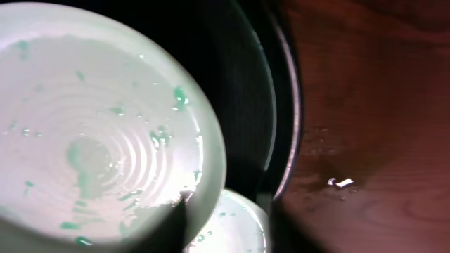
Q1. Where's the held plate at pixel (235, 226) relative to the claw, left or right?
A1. right

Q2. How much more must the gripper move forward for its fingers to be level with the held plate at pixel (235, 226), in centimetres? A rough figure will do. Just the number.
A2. 9

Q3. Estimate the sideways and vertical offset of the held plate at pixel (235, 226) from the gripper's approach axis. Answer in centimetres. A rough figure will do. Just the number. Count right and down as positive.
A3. [1, 11]

